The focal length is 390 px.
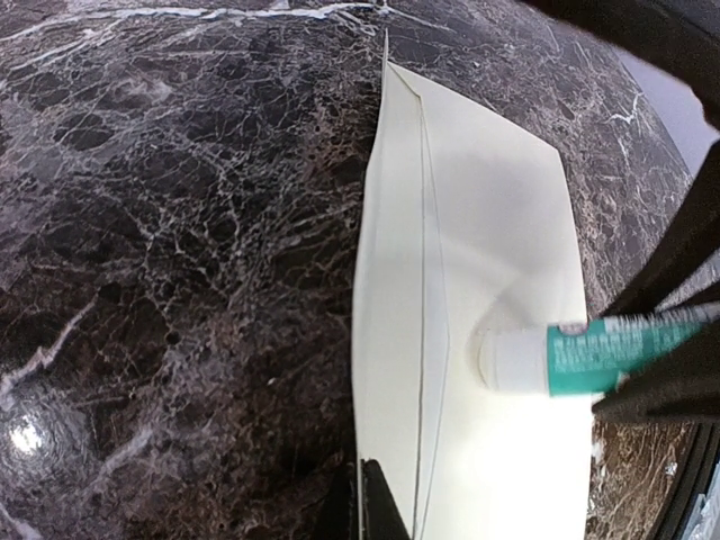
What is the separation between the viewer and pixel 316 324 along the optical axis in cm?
10.7

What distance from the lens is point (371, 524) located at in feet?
0.205

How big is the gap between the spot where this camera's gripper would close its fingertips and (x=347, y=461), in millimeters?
7

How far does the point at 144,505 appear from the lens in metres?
0.074

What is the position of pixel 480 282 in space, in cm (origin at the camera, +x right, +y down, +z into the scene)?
(4.7, 0.4, 13.4)

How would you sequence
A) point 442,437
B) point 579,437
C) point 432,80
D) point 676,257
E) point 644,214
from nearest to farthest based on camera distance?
point 676,257 < point 442,437 < point 579,437 < point 432,80 < point 644,214

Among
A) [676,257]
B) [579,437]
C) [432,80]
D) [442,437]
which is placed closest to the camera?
[676,257]

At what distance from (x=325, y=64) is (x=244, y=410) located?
128 mm

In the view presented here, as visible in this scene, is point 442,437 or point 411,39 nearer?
point 442,437

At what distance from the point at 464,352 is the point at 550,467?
0.208 ft

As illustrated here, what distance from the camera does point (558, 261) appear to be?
0.158 m

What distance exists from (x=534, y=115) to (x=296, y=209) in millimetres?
161

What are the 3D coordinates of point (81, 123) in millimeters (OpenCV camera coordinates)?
(-85, -47, 95)

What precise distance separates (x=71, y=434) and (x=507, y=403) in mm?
134

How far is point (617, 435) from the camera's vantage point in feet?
0.474

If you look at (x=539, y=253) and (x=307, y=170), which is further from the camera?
(x=539, y=253)

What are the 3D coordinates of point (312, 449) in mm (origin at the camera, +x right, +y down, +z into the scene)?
(-10, 47, 95)

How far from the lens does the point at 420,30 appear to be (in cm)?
17.5

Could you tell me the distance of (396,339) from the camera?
0.115 m

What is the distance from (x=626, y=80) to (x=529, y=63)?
0.239 m

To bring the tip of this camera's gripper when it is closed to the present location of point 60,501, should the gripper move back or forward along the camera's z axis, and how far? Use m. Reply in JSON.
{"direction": "back", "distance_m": 0.027}

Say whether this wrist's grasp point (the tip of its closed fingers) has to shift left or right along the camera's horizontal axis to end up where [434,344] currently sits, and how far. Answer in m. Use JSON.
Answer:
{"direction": "right", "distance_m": 0.024}

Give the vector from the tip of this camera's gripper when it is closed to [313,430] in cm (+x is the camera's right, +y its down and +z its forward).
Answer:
(-1.2, -1.2, 0.5)

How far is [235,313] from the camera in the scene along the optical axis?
0.099m

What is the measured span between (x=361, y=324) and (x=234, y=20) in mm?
129

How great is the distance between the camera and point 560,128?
0.201 m
